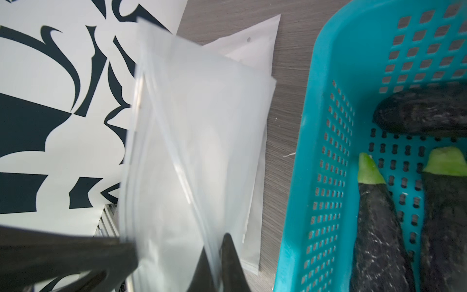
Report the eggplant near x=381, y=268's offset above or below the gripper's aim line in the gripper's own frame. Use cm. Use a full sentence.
In the end effector frame, the vertical misalignment between the approach axis and the eggplant near x=381, y=268 is 5.4 centimeters down.
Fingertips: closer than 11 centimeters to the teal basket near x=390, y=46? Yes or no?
no
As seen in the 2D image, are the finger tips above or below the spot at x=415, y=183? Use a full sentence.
The finger tips appear below the spot at x=415, y=183 in the 2D image.
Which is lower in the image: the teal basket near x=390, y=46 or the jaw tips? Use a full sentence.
The jaw tips are lower in the image.
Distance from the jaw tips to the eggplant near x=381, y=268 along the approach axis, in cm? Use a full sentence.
To be level with the eggplant near x=381, y=268, the gripper must still advance 1.7 centimeters.
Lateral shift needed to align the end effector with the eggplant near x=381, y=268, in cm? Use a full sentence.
I need to move sideways to line up with the eggplant near x=381, y=268, and the move is 12.8 centimeters to the right.
